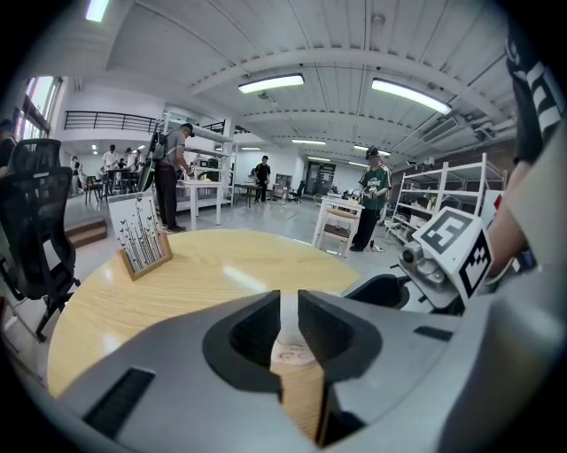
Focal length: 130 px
depth of the point at column 215, row 218 - 254 centimeters
depth of the point at column 285, row 117 - 305 centimeters
depth of the point at column 260, row 124 - 378 centimeters
